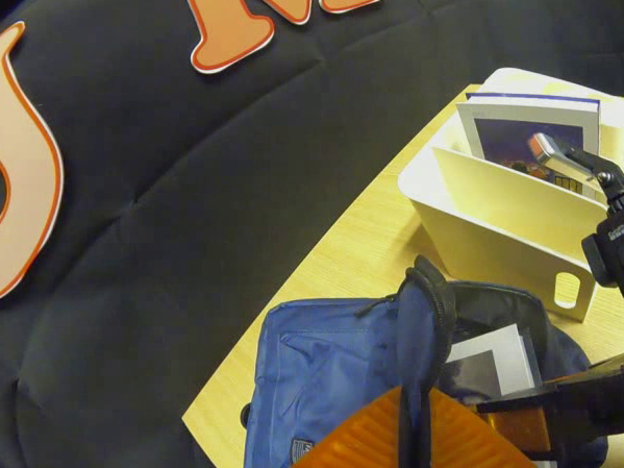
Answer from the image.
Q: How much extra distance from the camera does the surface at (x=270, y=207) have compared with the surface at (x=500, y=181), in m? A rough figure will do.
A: 0.19
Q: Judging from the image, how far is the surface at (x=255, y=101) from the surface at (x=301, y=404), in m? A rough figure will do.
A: 0.44
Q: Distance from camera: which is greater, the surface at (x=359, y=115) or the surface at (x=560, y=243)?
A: surface at (x=359, y=115)
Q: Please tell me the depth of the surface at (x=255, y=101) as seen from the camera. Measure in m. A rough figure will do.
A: 0.43
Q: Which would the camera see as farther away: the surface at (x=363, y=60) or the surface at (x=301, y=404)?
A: surface at (x=363, y=60)
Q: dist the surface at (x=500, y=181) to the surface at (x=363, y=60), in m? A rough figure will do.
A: 0.34
